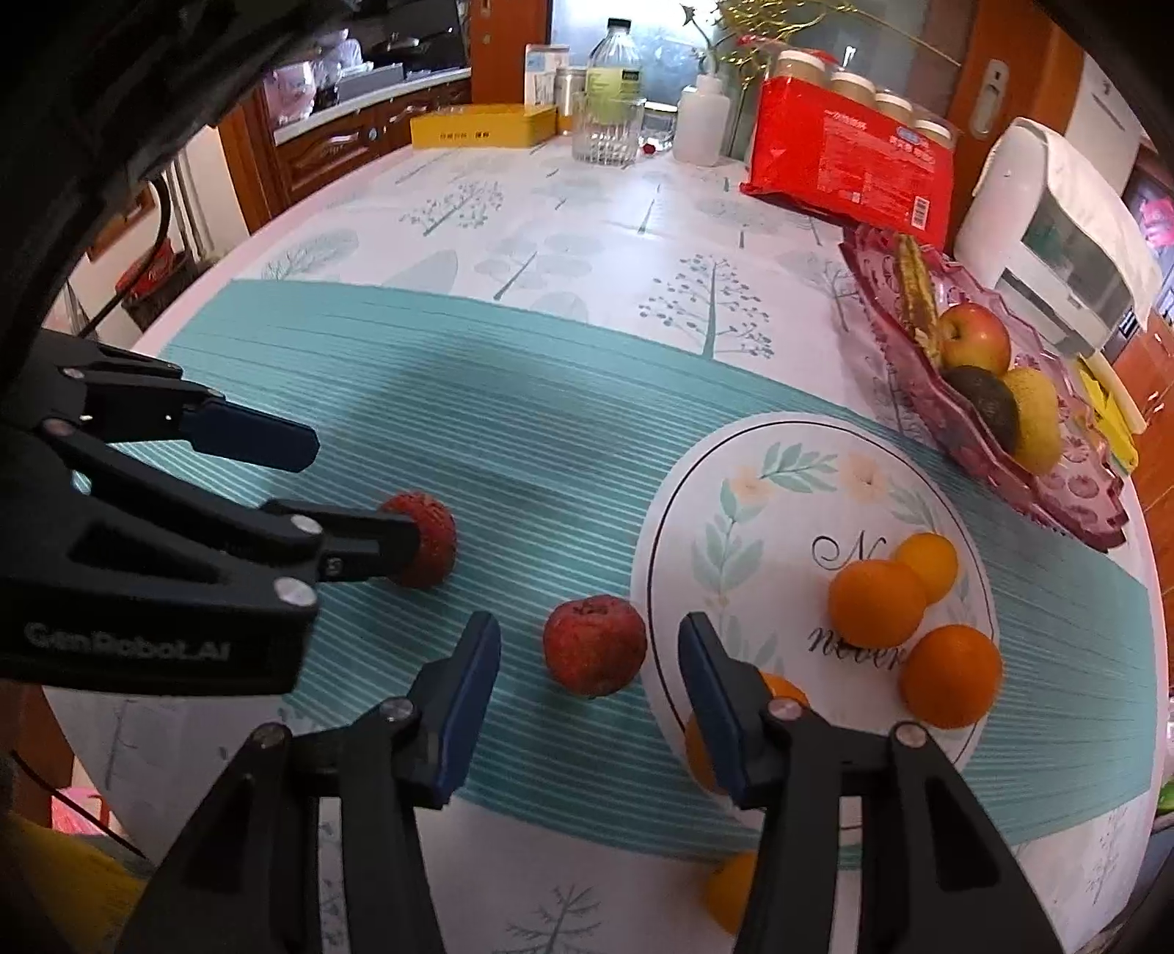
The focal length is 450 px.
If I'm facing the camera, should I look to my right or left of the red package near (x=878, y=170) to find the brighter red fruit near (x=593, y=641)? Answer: right
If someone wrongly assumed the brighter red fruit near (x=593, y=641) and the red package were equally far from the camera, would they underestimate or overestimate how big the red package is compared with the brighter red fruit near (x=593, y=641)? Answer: underestimate
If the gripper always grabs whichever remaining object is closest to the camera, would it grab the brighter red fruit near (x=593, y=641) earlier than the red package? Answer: yes
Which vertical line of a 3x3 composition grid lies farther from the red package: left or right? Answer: left
